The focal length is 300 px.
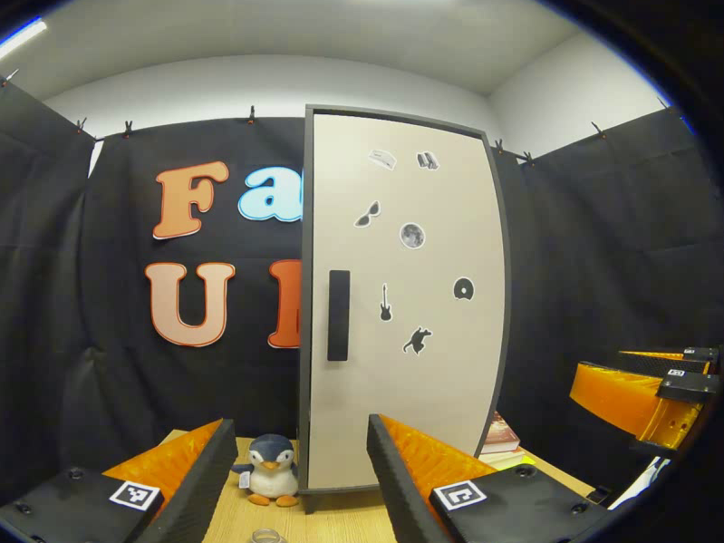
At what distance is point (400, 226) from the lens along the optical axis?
469mm

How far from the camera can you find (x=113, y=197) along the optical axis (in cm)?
75.6

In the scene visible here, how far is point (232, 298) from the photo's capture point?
0.82 m

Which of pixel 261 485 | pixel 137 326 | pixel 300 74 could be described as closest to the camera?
pixel 261 485

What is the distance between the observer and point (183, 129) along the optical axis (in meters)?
0.88

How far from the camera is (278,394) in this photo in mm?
825

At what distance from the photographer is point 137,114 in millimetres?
846

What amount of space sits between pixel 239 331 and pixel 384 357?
21.95 inches

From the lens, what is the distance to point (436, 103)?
138.1 cm

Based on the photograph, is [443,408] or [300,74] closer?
[443,408]

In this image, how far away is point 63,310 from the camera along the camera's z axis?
556mm

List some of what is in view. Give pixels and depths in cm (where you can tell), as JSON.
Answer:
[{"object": "toy penguin", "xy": [272, 469], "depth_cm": 45.2}, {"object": "cabinet door", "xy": [407, 305], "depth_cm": 46.0}, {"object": "wooden table", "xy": [348, 541]}]

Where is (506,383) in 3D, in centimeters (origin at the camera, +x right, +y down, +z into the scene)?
(65.6, 51.9, 106.9)

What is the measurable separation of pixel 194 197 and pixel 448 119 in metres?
1.37

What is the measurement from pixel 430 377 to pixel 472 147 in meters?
0.51

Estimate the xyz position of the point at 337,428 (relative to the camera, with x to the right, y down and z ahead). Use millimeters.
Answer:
(-29, 297, 420)

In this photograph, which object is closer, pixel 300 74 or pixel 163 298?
pixel 163 298

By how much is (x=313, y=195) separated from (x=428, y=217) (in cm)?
19.6
